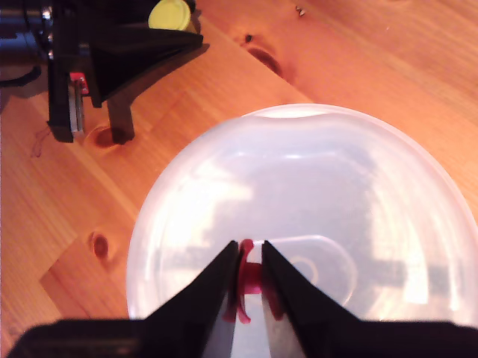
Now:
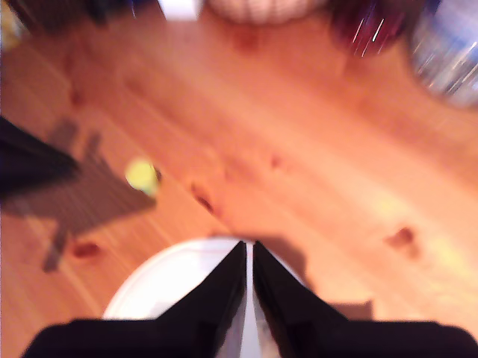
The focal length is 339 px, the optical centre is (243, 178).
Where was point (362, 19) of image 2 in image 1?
out of view
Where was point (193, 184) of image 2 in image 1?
[247, 34]
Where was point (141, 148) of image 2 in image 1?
out of view
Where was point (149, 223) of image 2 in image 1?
[188, 97]
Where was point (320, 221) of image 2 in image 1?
[464, 75]
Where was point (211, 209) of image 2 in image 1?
[279, 71]
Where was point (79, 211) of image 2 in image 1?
hidden
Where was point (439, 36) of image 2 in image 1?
out of view
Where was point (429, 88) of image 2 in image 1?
out of view
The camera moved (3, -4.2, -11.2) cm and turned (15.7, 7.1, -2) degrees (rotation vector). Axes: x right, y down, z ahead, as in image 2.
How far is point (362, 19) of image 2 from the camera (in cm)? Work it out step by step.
In image 1: out of view, so can't triangulate
Depth ≈ 43.3 cm
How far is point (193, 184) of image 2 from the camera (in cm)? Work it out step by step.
In image 1: (247, 34)
Lens distortion: small
Without the rotation = (247, 34) rotated by (-15.7, -7.1, 2) degrees = (209, 134)
Disparity in y = 134 - 184 = -50 px
Pixels from centre = 134 - 178 = -44 px
Depth = (focal length · move down - pixels from centre · move ahead) / disparity = (339 · (-4.2) - (-44) · (-11.2)) / (-50) = (-1423.8 - 492.8) / (-50) = -1916.6 / (-50) = 38.3 cm
